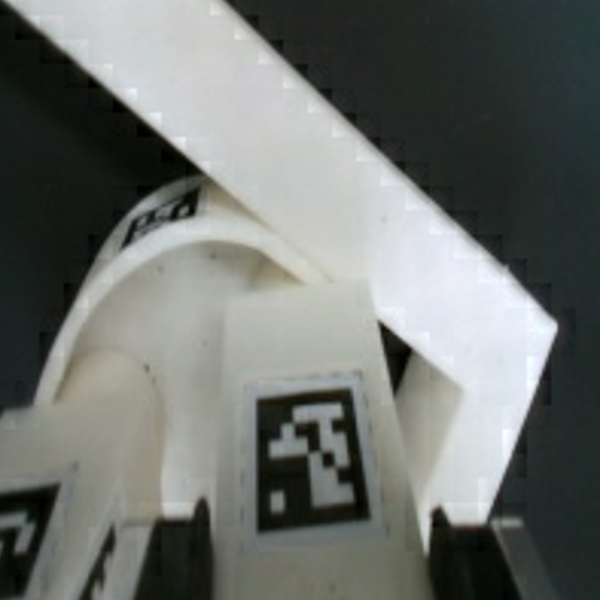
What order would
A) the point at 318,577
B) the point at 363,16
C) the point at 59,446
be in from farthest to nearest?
1. the point at 363,16
2. the point at 59,446
3. the point at 318,577

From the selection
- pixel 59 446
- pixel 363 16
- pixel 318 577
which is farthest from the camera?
pixel 363 16

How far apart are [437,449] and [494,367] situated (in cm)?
2.1

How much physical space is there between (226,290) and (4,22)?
0.072 meters

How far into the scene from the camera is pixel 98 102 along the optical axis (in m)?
0.135

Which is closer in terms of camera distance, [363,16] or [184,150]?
[184,150]

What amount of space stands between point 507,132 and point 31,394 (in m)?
0.157

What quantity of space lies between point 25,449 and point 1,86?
0.060 m

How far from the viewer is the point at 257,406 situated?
0.282 ft

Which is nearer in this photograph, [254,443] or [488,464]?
[254,443]

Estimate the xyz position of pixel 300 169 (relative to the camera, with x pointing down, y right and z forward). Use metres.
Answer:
(-0.018, 0.000, 0.117)

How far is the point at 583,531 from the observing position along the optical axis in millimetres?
192

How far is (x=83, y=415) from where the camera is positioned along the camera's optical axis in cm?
12.0

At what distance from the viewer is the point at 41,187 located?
138 millimetres

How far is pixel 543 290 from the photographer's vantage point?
0.551 feet

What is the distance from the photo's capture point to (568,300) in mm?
170

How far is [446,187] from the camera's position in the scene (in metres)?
0.156

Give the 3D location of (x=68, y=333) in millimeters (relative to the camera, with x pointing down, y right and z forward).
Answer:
(5, -58, 120)

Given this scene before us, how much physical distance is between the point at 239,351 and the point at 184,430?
6.6 cm

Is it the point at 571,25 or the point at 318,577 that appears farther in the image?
the point at 571,25

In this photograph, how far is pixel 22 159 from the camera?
0.136 m

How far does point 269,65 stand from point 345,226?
2.9 centimetres

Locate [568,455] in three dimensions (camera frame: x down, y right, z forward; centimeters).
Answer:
(3.3, 10.0, 18.3)
